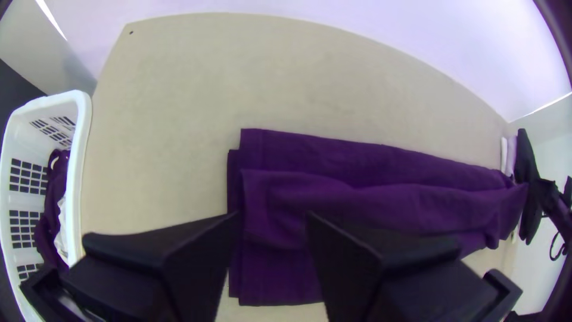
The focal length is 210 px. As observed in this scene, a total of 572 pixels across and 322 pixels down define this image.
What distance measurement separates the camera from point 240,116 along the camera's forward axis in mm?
202

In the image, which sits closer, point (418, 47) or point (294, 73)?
point (294, 73)

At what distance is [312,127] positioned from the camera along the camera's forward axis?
0.688 ft

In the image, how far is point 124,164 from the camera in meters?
0.177

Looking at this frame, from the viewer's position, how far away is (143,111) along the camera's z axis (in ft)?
0.622

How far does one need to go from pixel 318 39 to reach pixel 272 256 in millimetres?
264

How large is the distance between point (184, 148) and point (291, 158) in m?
0.104

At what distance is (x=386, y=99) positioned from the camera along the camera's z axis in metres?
0.232

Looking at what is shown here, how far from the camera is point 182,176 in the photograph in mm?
184

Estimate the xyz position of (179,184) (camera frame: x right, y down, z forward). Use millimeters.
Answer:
(-89, 19, 182)

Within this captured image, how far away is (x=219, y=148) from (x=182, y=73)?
0.103 m

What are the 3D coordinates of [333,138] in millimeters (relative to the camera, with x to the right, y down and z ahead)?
(66, -28, 211)

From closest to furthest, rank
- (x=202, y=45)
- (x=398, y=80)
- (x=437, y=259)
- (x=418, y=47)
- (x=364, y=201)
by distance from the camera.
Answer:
(x=437, y=259) → (x=364, y=201) → (x=202, y=45) → (x=398, y=80) → (x=418, y=47)

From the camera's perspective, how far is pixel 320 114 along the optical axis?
0.214m

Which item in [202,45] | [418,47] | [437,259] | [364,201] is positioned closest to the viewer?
[437,259]

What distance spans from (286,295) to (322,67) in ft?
0.830

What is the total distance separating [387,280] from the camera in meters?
0.039

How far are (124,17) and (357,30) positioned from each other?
386 millimetres

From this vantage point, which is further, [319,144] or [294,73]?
[294,73]

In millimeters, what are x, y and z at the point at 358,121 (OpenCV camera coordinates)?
(101, -50, 219)

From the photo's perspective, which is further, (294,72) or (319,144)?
(294,72)

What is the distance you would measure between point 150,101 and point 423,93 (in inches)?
15.19

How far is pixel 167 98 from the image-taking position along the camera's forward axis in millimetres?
195
